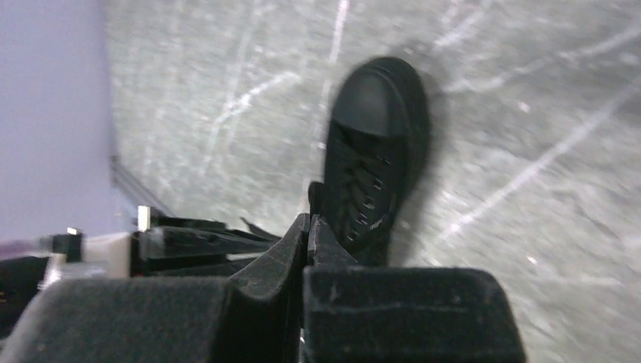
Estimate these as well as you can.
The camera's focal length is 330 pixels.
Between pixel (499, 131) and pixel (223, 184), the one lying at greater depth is pixel (223, 184).
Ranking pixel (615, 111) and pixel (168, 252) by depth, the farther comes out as pixel (168, 252).
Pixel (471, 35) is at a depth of 22.3 cm.
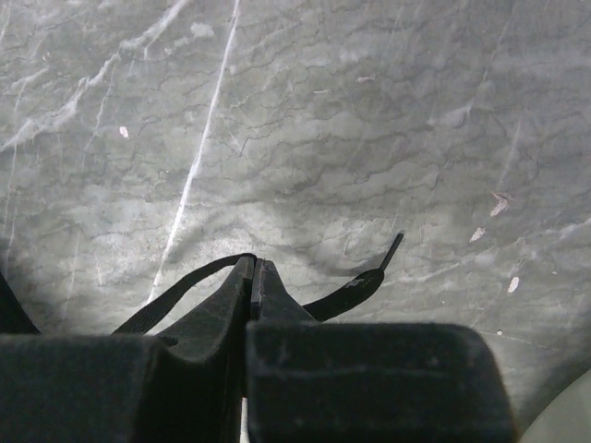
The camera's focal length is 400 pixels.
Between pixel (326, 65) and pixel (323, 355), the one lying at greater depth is pixel (326, 65).
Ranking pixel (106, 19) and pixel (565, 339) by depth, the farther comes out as pixel (565, 339).
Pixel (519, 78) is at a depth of 15.8 cm.
